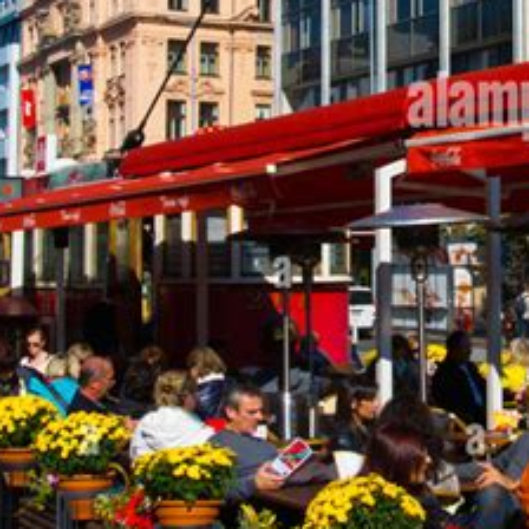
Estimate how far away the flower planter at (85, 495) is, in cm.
939.8
